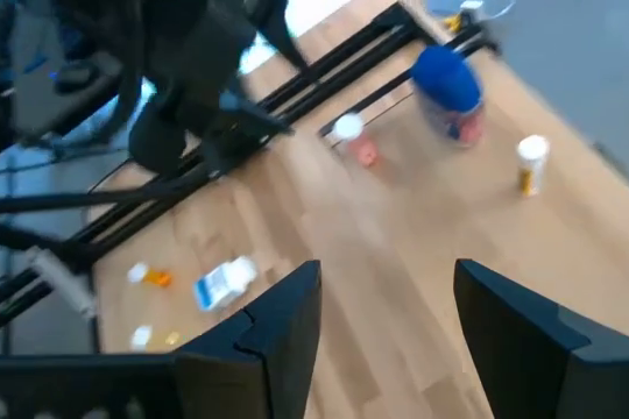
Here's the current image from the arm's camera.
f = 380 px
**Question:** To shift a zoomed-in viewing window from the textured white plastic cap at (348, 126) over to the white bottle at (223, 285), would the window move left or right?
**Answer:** left

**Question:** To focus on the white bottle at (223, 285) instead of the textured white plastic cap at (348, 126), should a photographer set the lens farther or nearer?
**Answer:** farther

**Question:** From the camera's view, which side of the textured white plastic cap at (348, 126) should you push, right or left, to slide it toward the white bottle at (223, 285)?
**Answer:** right

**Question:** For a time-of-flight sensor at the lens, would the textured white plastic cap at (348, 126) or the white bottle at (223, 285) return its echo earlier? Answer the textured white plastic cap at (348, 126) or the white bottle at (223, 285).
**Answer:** the textured white plastic cap

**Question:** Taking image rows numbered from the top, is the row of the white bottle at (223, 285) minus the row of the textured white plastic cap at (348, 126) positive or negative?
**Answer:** positive

